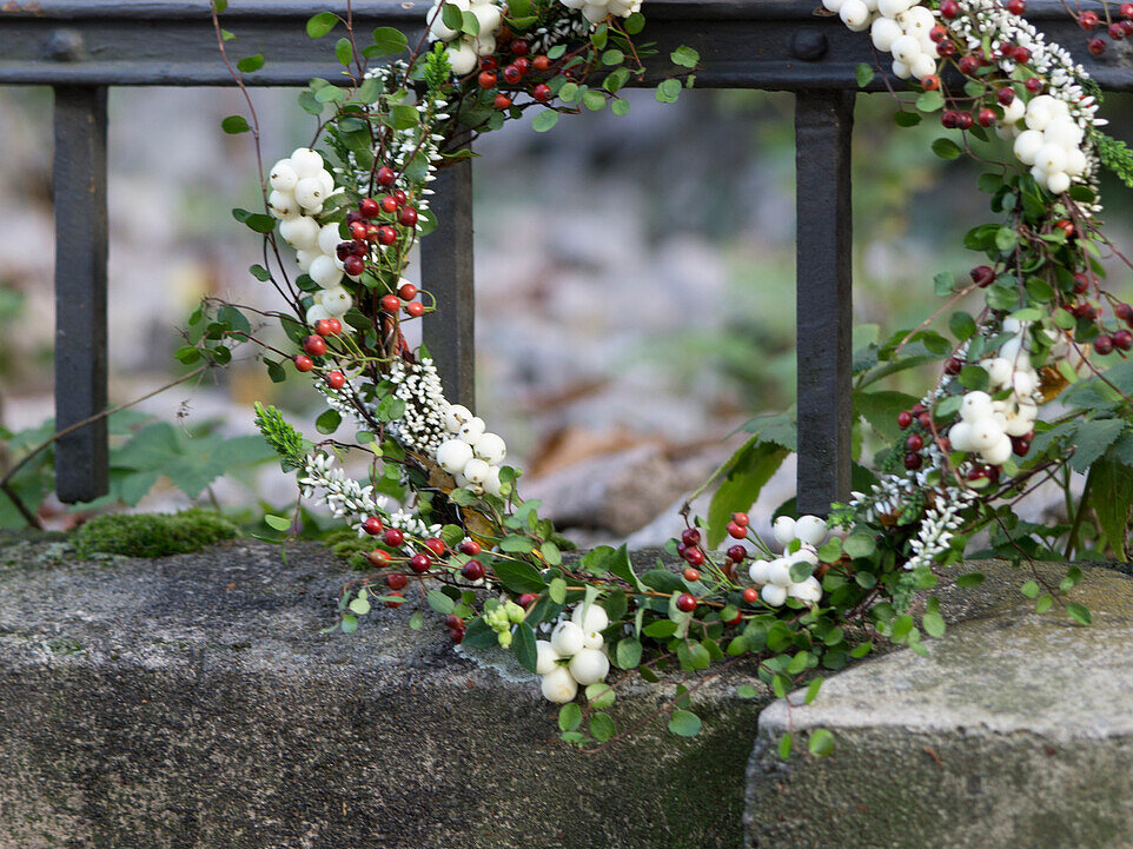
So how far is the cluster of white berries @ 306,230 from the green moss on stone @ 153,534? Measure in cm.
About 17 centimetres.
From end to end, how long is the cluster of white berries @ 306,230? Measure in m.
Looks like 0.06 metres.
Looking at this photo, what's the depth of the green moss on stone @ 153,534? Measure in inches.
Approximately 30 inches.
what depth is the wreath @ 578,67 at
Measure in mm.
Estimated at 690 millimetres.
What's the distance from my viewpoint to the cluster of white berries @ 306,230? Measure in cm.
67 centimetres or so.
